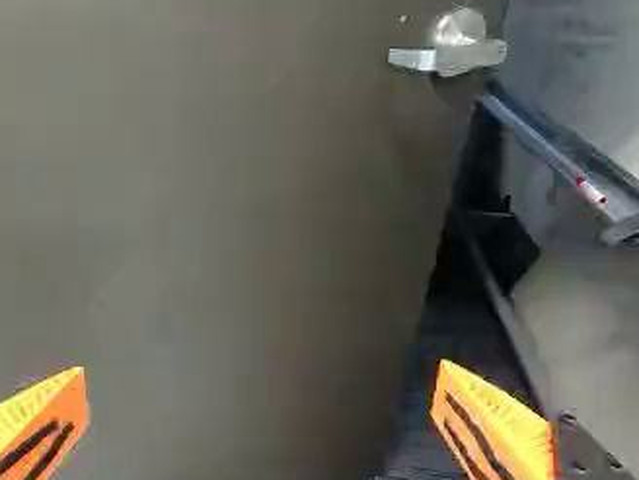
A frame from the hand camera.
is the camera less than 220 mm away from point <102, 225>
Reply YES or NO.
NO

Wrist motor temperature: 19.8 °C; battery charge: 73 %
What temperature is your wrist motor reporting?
My wrist motor is reporting 19.8 °C.

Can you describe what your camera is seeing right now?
A large, plain grey-brown panel that looks like a door fills much of the view, with a silver lever-like handle near its top right. To the right of it are a dark strip, a long bar and some pale, blurry surfaces. Two orange gripper fingertips show at the bottom.

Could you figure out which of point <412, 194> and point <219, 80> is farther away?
point <412, 194>

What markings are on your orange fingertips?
They have dark stripes drawn on them.

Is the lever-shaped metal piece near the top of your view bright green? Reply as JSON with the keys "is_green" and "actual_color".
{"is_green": false, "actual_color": "silver"}

